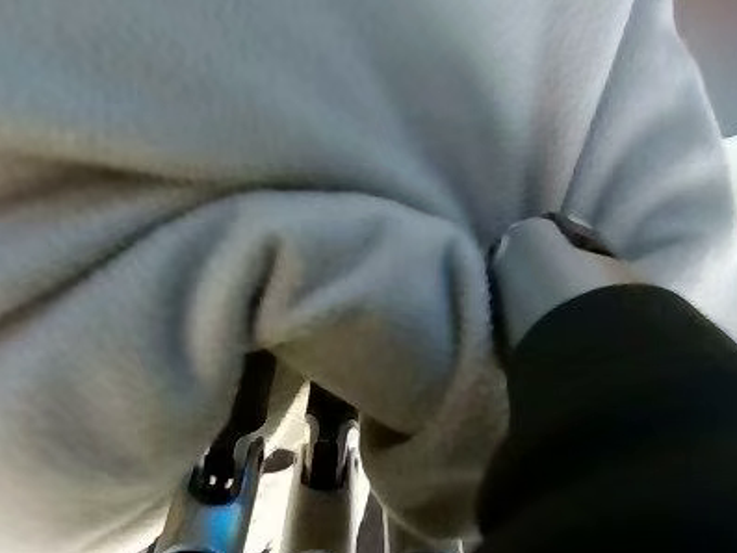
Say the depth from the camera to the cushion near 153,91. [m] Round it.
About 0.08 m
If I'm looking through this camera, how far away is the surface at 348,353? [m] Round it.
About 0.08 m
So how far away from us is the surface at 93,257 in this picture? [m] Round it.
About 0.08 m
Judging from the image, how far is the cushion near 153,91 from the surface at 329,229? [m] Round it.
About 0.03 m
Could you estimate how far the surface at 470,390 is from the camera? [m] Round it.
About 0.08 m
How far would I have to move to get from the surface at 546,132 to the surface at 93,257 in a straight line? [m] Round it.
About 0.07 m
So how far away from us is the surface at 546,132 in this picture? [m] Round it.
About 0.10 m
